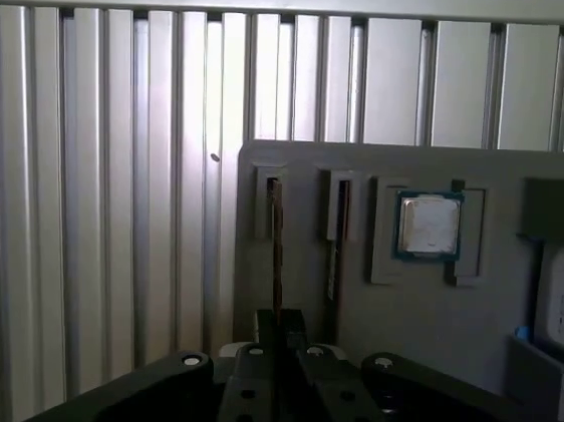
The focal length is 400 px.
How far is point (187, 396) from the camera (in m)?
0.10
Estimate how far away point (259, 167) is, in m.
0.21
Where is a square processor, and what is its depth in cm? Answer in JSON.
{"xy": [427, 235], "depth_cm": 20.9}
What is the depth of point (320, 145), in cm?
21.5
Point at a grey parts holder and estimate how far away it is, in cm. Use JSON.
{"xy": [449, 315], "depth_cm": 22.5}
